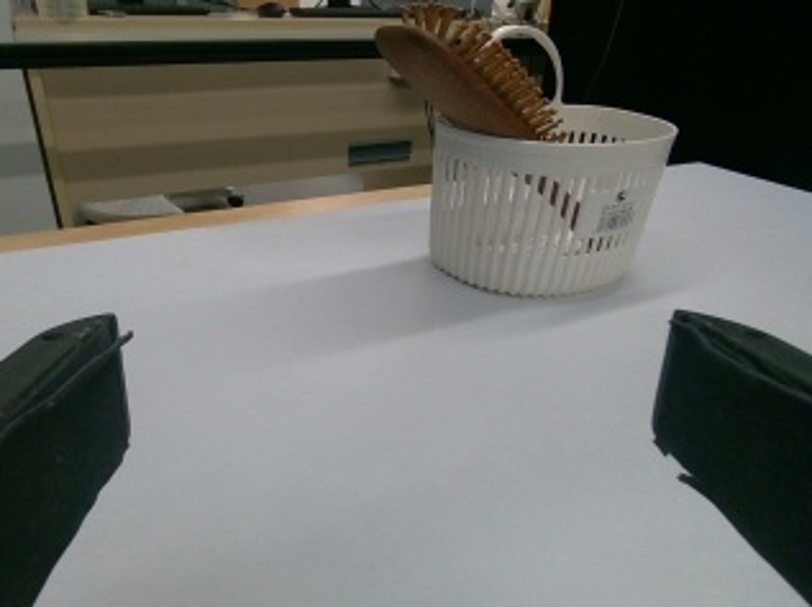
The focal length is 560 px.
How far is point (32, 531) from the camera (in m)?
0.066
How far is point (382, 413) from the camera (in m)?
0.259
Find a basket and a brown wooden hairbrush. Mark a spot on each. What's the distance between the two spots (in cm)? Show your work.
Basket: at (539, 203), depth: about 32.7 cm
Brown wooden hairbrush: at (441, 49), depth: about 28.1 cm
Difference across the image: about 9.7 cm
Depth difference = 32.7 - 28.1 = 4.6 cm
Total distance = sqrt(difference across the image^2 + depth difference^2) = sqrt(9.7^2 + 4.6^2) = 10.7 cm
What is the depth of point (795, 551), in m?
0.069
